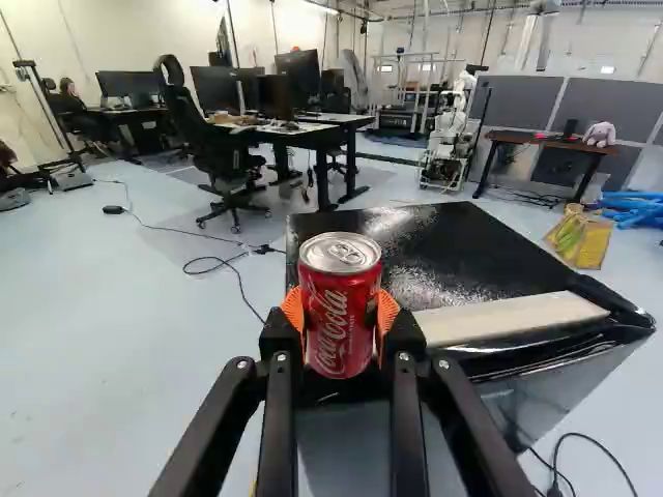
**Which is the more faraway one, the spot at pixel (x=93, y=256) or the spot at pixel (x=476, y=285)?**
spot at pixel (x=93, y=256)

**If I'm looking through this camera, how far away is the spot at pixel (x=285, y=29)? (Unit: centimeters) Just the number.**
537

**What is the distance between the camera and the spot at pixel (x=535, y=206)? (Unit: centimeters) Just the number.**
264

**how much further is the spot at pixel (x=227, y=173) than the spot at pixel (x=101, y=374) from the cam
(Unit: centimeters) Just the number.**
86

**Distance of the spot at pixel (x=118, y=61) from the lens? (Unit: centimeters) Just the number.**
376

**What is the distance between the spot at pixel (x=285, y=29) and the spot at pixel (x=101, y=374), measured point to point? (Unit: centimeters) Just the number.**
702

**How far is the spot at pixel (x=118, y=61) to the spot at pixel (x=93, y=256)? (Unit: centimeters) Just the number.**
402

